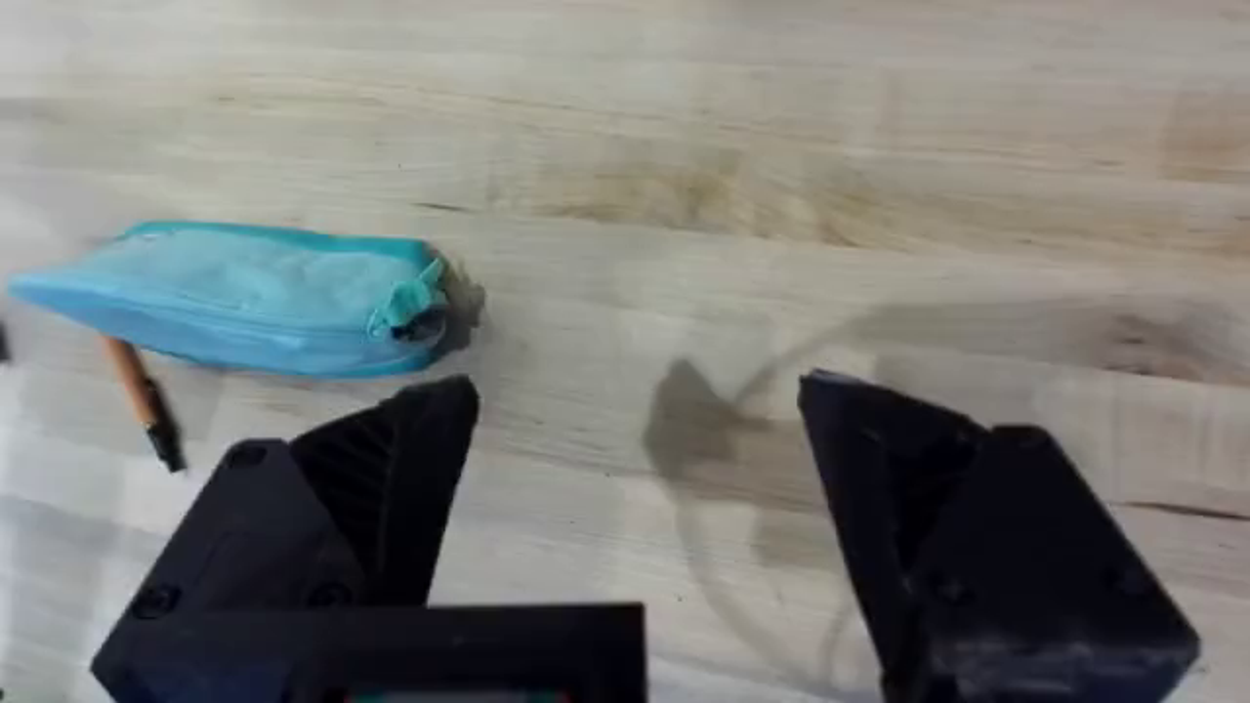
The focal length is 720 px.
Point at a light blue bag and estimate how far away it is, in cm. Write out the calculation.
Position in the image: (270, 299)
Opposite edges: (19, 276), (443, 315)
Apparent span = sqrt((443 - 19)**2 + (315 - 276)**2) = 426 px
Actual span ~ 21.6 cm
Distance = focal length * actual span / apparent span = 720 * 21.6 / 426 = 36.5 cm
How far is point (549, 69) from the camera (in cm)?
40.5
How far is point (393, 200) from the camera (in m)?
0.43
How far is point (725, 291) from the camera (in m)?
0.38
